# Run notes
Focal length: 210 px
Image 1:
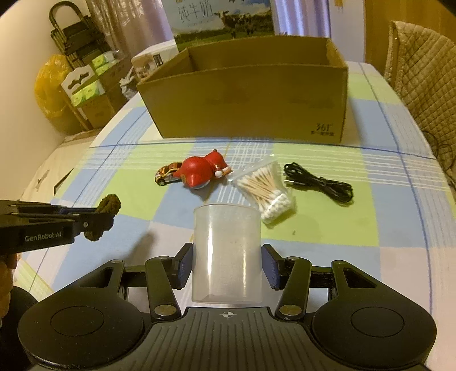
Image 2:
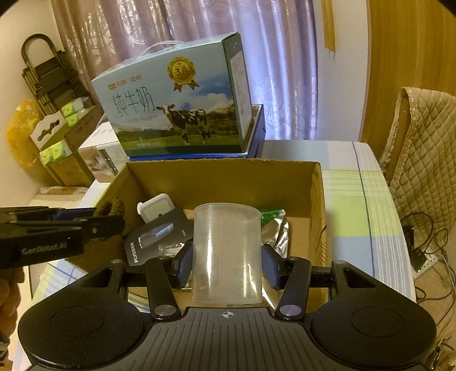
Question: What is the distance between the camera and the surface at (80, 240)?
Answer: Approx. 4.5 inches

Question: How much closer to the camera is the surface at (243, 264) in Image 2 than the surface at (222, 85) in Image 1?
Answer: 6.0 inches

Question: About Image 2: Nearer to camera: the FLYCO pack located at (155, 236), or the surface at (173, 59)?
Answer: The surface at (173, 59)

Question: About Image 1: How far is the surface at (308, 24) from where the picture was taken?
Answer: Approx. 37.9 inches

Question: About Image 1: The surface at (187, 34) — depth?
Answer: Approx. 17.3 inches

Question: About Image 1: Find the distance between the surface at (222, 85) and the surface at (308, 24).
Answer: Approx. 50.9 inches

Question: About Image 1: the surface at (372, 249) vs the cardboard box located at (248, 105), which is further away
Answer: The cardboard box located at (248, 105)

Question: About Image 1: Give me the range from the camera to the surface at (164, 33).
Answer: Approx. 49.7 inches

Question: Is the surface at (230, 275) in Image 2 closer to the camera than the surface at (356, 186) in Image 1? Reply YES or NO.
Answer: YES

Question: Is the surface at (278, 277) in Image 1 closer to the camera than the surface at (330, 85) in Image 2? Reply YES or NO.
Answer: YES

